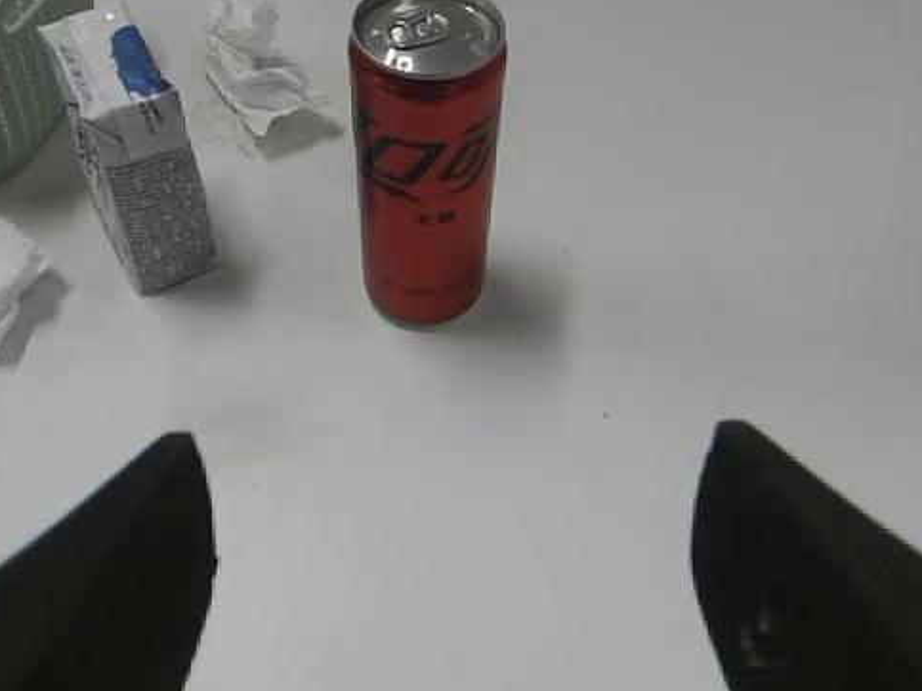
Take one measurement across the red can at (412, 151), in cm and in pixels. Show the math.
Actual size ≈ 5.1 cm
Edge pixels: (357, 151), (495, 151)
Size in the image = 495 − 357 = 138 px
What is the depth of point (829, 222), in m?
0.46
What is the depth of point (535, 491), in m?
0.37
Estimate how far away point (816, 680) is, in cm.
8.8
